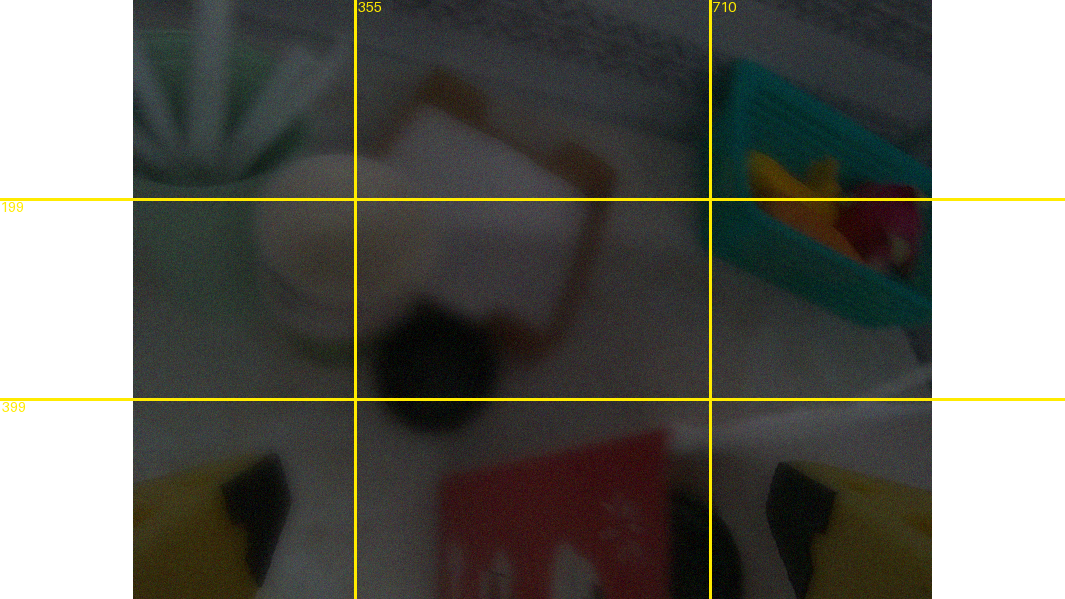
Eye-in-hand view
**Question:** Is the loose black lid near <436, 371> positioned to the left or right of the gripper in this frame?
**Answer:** left

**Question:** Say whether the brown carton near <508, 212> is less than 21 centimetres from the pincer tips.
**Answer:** nope

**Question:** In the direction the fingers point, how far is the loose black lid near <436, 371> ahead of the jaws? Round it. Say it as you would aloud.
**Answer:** twenty-four centimetres

